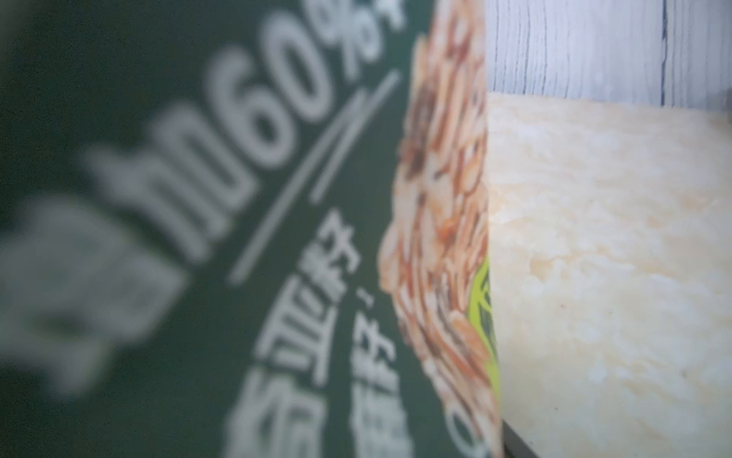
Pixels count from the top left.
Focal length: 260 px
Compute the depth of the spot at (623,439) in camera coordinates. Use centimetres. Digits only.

11.6

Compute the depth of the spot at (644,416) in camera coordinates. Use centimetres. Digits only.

12.0

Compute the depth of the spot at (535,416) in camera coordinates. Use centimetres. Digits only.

12.2

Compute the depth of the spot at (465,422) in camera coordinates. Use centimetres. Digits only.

7.1

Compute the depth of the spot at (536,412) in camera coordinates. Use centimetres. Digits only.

12.3

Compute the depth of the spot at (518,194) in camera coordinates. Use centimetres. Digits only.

21.3

